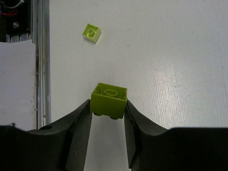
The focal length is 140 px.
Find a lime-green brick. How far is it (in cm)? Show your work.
Pixel: (109, 98)
Edge pixels: (91, 97), (126, 105)
Apparent size = √((126 − 91)² + (105 − 97)²) = 36 px
Real size ≈ 3.2 cm
Distance = focal length × real size ÷ apparent size = 140 × 3.2 ÷ 36 = 12.4 cm
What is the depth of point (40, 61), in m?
0.368
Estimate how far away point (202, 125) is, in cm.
27.3
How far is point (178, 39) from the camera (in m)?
0.304
